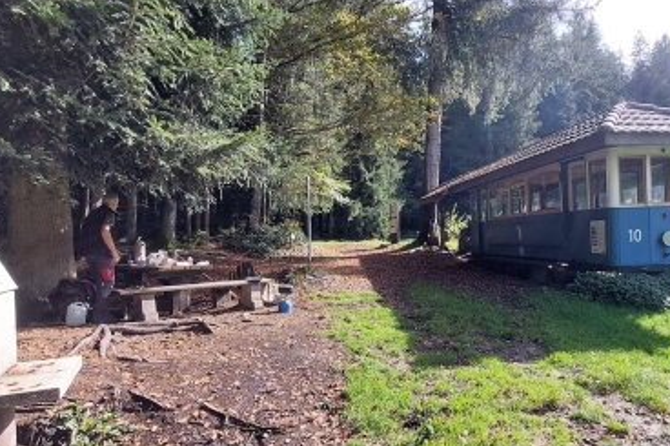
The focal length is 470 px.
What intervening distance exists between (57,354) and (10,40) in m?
3.72

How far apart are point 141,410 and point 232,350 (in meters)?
1.64

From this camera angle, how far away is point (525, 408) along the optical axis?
374cm

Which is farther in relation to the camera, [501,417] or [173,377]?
[173,377]

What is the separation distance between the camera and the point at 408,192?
32.6 m

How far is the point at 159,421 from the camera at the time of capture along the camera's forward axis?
386 cm

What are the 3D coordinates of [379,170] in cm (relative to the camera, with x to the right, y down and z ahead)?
(251, -271, 2527)

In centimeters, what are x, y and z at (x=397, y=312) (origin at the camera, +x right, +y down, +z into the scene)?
(105, 146, 747)

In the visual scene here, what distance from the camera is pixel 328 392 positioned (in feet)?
14.3

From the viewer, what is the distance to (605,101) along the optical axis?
38722 millimetres

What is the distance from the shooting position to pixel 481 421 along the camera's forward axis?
3497mm

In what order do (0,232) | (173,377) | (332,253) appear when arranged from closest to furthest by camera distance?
(173,377) < (0,232) < (332,253)

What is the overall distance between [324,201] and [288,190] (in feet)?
8.19

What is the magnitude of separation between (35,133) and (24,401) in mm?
4252

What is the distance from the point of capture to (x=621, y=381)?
4.16 meters

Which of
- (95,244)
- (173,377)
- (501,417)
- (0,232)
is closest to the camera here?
(501,417)

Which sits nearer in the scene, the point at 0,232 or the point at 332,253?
the point at 0,232

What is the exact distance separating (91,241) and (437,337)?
4.95 m

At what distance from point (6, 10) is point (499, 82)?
14.6 metres

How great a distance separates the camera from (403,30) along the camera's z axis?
14.9 m

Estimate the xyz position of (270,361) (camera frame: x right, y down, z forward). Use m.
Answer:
(-0.68, 1.54, 5.22)

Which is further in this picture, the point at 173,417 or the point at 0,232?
the point at 0,232

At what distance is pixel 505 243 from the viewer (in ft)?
37.7
